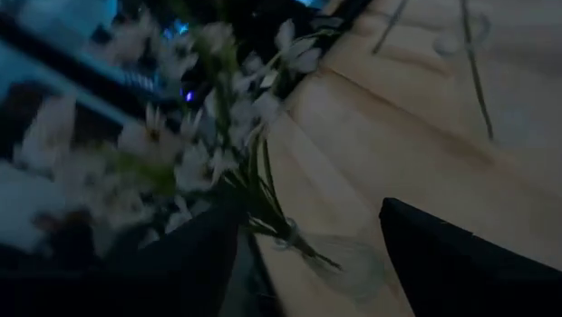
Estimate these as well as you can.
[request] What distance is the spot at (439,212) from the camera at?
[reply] around 0.332 metres
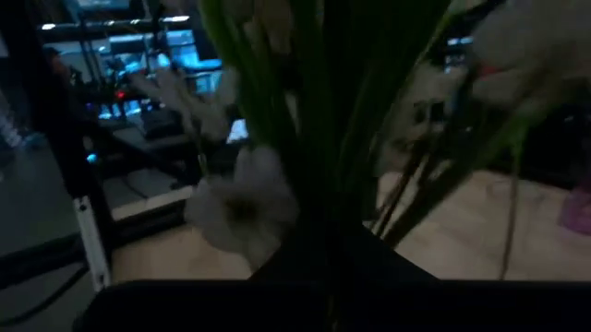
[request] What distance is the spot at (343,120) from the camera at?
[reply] around 0.095 metres
